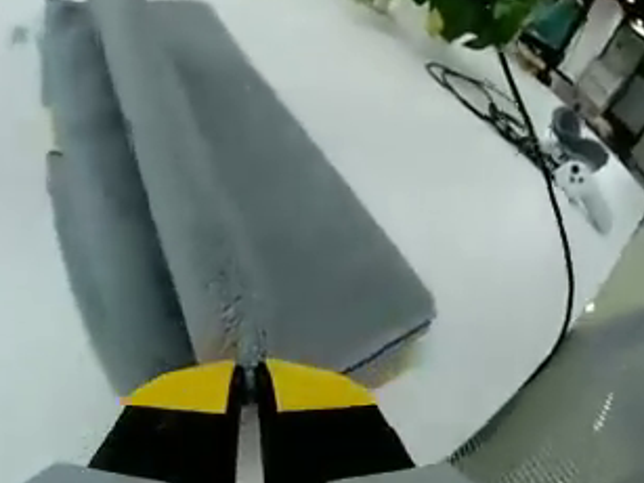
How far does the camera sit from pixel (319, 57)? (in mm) 502mm.
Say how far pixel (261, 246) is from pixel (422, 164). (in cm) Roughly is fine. 26cm.
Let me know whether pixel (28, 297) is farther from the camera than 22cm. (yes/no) No.
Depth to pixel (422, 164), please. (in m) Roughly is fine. 0.44m.
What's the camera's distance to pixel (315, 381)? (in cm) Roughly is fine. 10cm.
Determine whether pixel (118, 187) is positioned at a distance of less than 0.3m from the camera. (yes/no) Yes.
